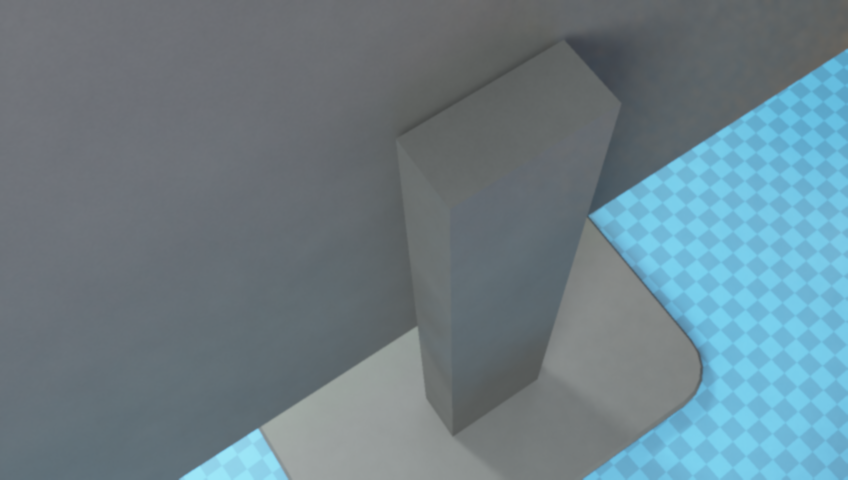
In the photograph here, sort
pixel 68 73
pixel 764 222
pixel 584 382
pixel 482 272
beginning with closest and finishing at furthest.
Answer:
pixel 68 73 → pixel 482 272 → pixel 584 382 → pixel 764 222

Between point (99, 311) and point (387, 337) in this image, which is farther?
point (387, 337)

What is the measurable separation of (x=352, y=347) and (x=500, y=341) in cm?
6.1

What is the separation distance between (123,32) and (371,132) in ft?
0.28

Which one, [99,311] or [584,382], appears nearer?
[99,311]

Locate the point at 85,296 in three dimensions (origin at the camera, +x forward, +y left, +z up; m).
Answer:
(0.215, 0.080, -0.013)

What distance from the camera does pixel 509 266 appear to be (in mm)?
299

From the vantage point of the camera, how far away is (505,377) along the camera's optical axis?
436mm

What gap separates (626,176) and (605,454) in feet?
0.53

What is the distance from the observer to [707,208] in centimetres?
53.7

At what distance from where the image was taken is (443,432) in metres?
0.48

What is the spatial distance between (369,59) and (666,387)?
0.33 meters

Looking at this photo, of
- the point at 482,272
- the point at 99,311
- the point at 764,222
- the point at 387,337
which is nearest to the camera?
the point at 99,311

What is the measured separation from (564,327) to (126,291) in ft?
1.03

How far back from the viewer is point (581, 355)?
49.3 centimetres

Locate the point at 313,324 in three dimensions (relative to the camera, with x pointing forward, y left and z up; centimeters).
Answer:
(31.3, 3.8, -2.9)

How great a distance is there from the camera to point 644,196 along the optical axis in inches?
21.33

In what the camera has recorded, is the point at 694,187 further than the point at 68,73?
Yes

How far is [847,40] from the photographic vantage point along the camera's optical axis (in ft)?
1.38

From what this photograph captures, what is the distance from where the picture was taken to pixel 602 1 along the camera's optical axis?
0.25 m

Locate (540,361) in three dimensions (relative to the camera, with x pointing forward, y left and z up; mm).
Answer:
(455, -58, -60)

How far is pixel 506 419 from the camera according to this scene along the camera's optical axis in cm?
48.0

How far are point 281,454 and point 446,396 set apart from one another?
0.11m
